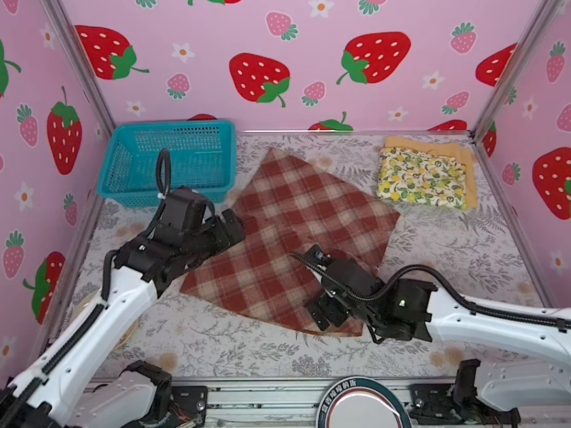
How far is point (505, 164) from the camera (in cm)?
113.7
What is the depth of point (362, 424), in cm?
72.9
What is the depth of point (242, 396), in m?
0.771
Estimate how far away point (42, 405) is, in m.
0.395
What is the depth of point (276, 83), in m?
1.142
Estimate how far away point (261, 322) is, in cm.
86.7
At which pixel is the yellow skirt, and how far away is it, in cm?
(452, 150), 118.2 cm
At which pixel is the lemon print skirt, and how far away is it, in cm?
(433, 180), 107.9 cm
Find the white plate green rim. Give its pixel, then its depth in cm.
(360, 419), 73.6 cm
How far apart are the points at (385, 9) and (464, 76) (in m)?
0.345
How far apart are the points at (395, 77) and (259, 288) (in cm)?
70.7
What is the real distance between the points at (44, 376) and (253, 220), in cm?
64.8
